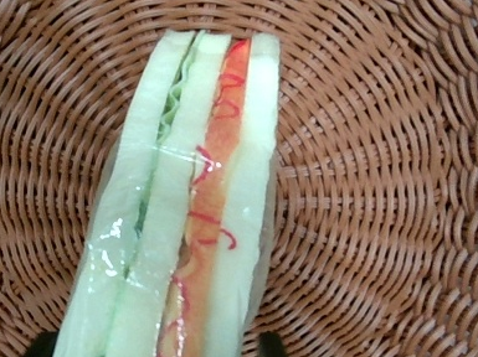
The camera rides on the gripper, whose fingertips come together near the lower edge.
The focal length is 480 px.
To center the gripper on the basket at pixel [419, 203], go left or right?
=> Right.
What's the approach distance from the fingertips to the basket at pixel [419, 203]?
=> 53 millimetres.
